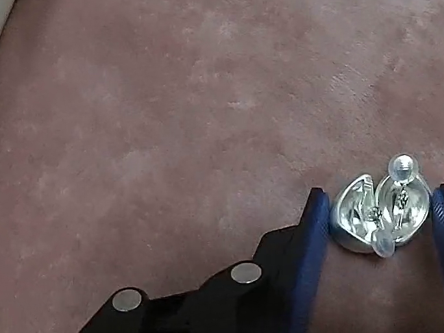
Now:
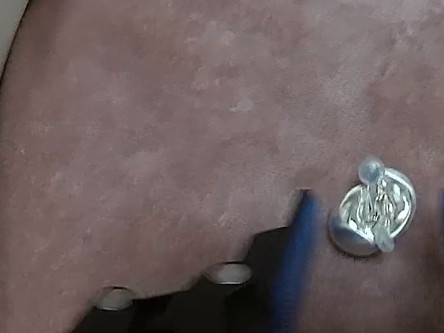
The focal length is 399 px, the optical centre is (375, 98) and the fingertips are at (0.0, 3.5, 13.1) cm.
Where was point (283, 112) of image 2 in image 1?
[286, 109]
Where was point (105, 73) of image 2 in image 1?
[96, 68]
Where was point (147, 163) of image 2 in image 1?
[140, 165]
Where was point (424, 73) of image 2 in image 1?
[436, 70]
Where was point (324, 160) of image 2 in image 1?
[330, 160]
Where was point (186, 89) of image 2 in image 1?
[182, 84]
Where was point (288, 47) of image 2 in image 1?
[292, 39]
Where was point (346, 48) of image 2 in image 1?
[353, 41]
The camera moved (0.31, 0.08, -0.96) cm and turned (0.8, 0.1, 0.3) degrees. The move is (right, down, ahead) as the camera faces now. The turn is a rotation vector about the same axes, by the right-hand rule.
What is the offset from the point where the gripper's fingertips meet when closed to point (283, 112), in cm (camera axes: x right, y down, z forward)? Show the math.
Same point in image 1: (286, 109)
Lens distortion: small
Corrected for the turn = (286, 109) rotated by (-0.8, -0.1, -0.3) degrees = (285, 115)
Disparity in y = 115 - 112 = 3 px, too small to triangulate
Depth by eye ≈ 14.1 cm
Right of the camera = (x - centre x) × depth / focal length = (283 - 375) × 14.1 / 399 = -3.3 cm
Down from the camera = (y - centre y) × depth / focal length = (112 - 98) × 14.1 / 399 = 0.5 cm
From the fingertips = (right, down, depth) - fingertips = (-3.3, 0.5, 14.1) - (0.0, 3.5, 13.1) = (-3.3, -3.0, 1.0) cm
Between the fingers? no
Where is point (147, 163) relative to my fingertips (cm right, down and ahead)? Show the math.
Same point in image 1: (140, 165)
Lens distortion: too large to triangulate
Depth by eye ≈ 11.7 cm
Right of the camera ≈ -7.7 cm
Down from the camera ≈ 2.2 cm
From the fingertips = (right, down, depth) - fingertips = (-7.7, 2.2, 11.7) - (0.0, 3.5, 13.1) = (-7.7, -1.3, -1.4) cm
Between the fingers? no
